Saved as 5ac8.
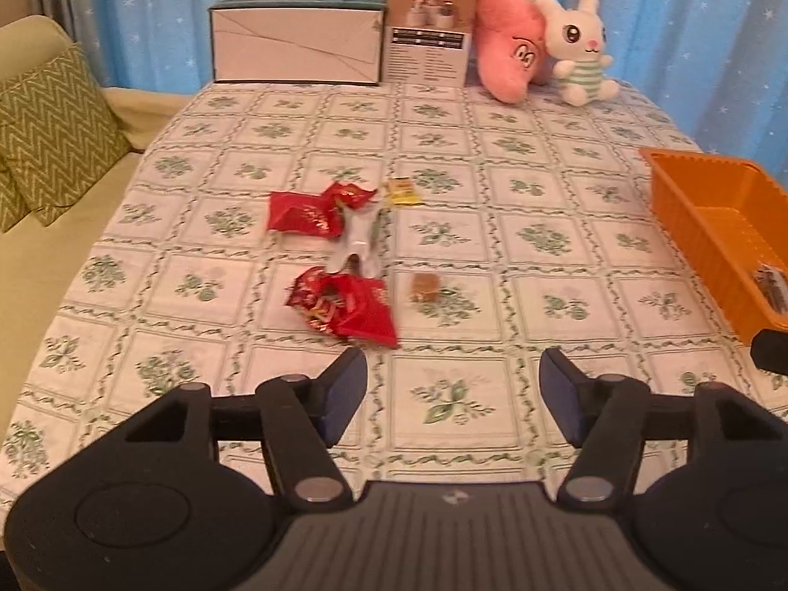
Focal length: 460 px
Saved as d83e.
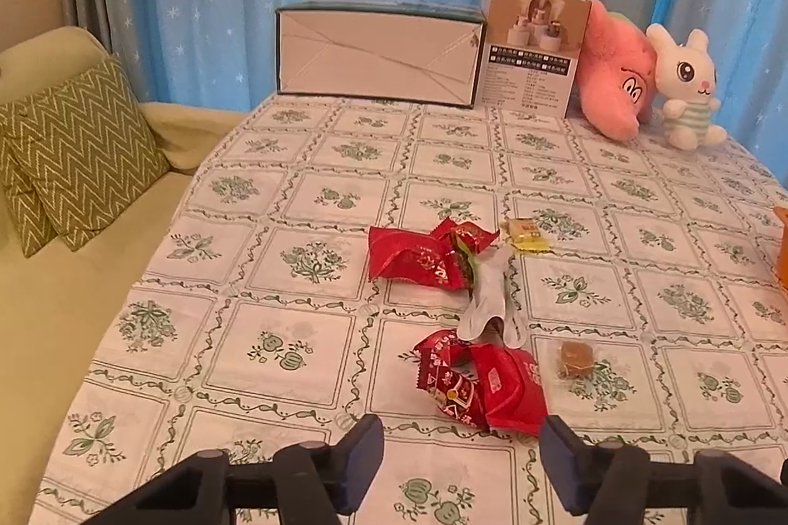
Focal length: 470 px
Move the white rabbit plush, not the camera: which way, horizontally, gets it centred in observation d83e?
left
